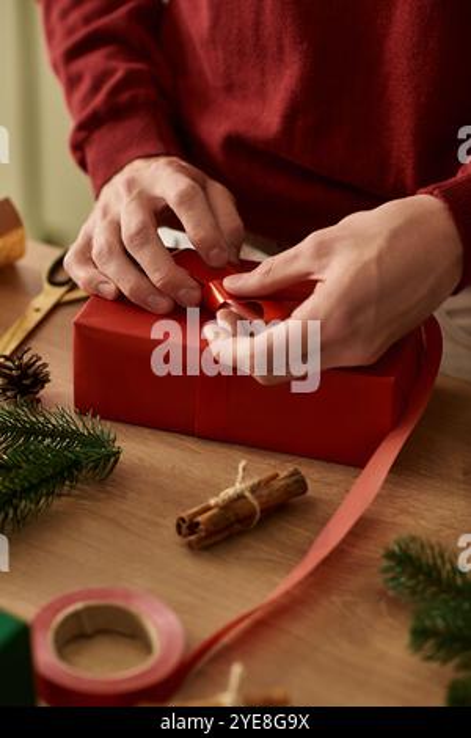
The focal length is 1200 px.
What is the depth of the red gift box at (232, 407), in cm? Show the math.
Edges: (73, 365), (408, 400)
Physical size ~ 30.4 cm
Apparent size = sqrt((408 - 73)**2 + (400 - 365)**2) = 337 px
Depth = focal length * physical size / apparent size = 1200 * 30.4 / 337 = 108.2 cm
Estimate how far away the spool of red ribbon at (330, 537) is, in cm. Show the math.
Edges: (35, 681), (433, 386)
Physical size ~ 34.5 cm
Apparent size = sqrt((433 - 35)**2 + (681 - 386)**2) = 495 px
Depth = focal length * physical size / apparent size = 1200 * 34.5 / 495 = 83.6 cm
